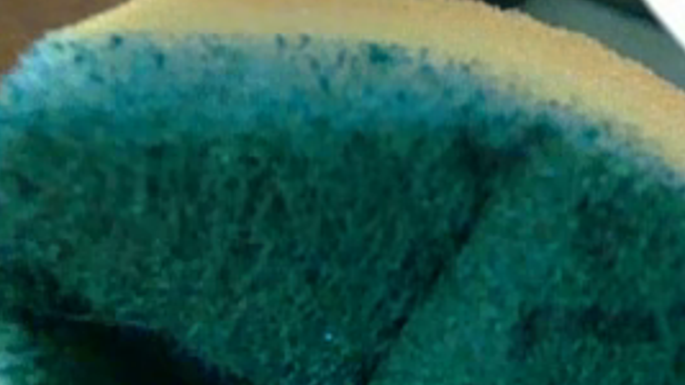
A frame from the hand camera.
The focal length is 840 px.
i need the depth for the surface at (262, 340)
I'd estimate 6.9 centimeters.
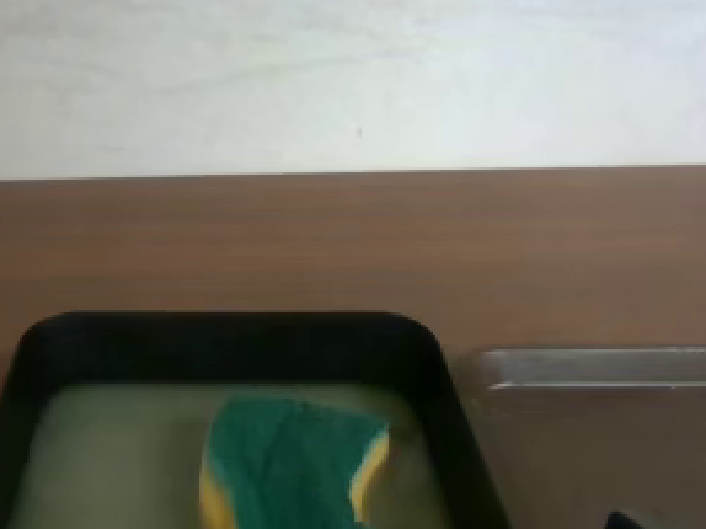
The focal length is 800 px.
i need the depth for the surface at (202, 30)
I'd estimate 56.7 centimeters.
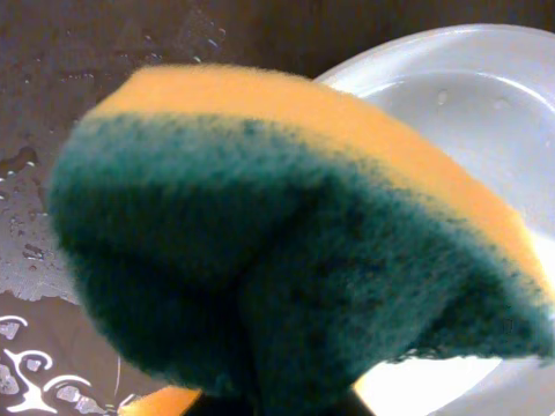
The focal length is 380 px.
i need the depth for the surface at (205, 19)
I'd estimate 10.7 centimeters.
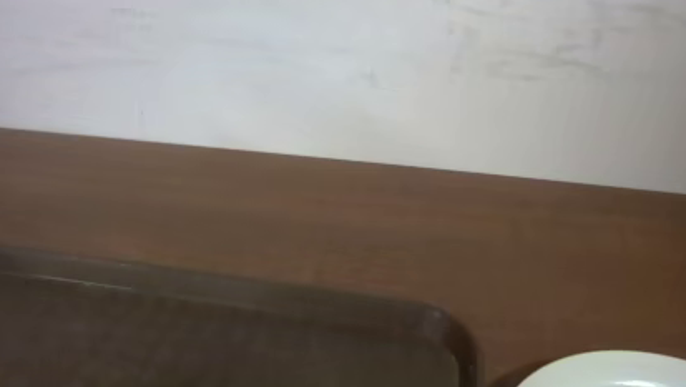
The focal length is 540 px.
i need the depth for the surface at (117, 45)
I'd estimate 62.8 centimeters.
